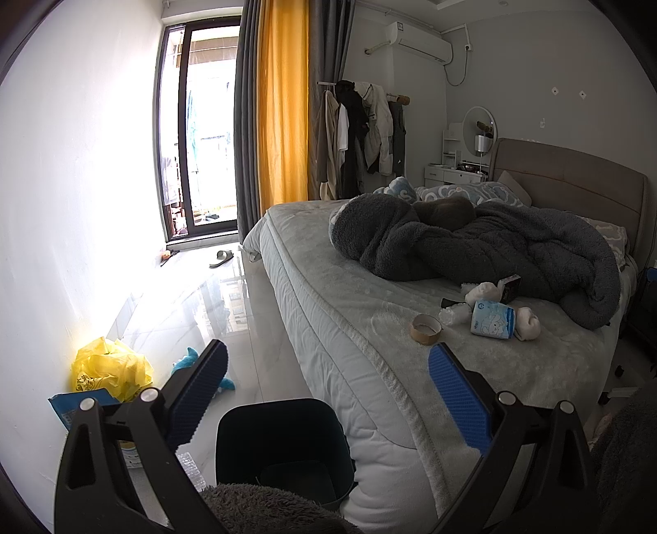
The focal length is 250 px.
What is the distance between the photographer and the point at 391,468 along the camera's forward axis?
0.219 metres

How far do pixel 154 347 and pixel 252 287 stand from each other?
66.4 centimetres

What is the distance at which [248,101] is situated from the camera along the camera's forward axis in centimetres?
154.8

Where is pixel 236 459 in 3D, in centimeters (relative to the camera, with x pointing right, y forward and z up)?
(-17.9, 37.4, -37.0)

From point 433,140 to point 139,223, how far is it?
2881 mm

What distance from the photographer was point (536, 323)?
11.89 inches

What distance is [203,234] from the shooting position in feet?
7.074

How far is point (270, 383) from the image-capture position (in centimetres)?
80.0

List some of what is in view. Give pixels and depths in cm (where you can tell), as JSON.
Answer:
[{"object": "dark bin", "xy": [283, 444], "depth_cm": 48.1}, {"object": "yellow bag", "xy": [109, 368]}, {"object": "cardboard tape core", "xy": [426, 327], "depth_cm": 36.2}, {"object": "slipper", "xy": [222, 259], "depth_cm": 174.6}, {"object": "blue-and-white tissue pack", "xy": [493, 319], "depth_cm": 33.4}, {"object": "small black-and-white box", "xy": [509, 286], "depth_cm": 43.4}]

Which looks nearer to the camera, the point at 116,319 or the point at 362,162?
the point at 116,319

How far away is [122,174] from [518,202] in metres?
2.631

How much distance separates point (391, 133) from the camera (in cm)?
191.4

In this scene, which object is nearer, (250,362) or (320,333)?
(320,333)

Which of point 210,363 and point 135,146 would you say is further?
point 135,146

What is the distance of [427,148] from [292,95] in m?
1.535

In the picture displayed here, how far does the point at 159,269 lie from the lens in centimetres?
164.3

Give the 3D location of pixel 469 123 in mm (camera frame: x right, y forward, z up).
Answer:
(1512, 2026, 1575)

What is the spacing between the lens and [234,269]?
1.626m
